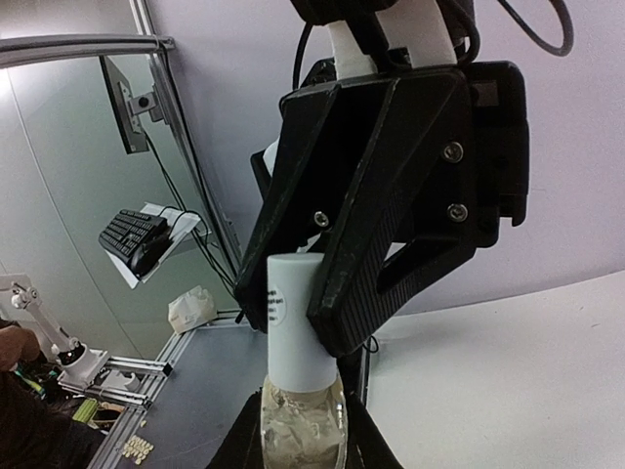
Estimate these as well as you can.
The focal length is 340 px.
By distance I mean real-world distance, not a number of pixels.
distance from the point at (308, 336) to the point at (506, 149)? 0.09 m
distance from the point at (471, 86) to the point at (104, 214)? 1.57 m
distance from the point at (303, 413) to the point at (452, 230)? 0.07 m
distance from camera to the point at (104, 214)? 1.33 m
Check whether the distance from the camera to the point at (303, 413) is below 0.04 m. (Y/N) N
What is the distance between the camera and the point at (452, 230)? 0.10 m
